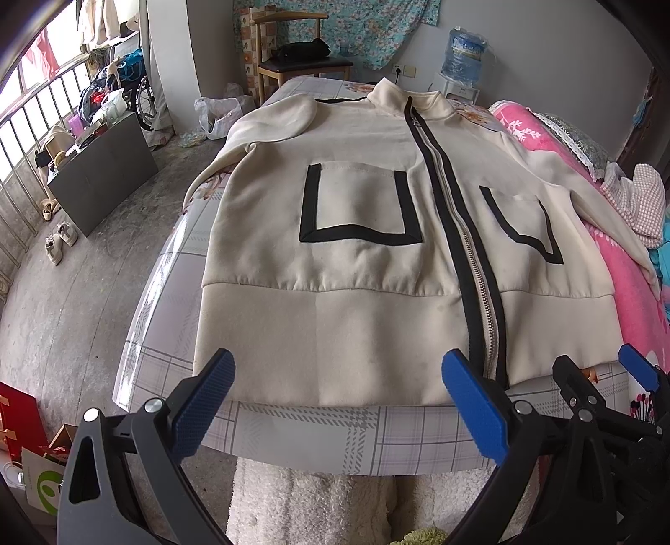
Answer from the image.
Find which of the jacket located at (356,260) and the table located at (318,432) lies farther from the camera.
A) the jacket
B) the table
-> A) the jacket
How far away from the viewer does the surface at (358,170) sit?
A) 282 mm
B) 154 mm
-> A) 282 mm
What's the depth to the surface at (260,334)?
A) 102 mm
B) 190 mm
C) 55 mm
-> B) 190 mm
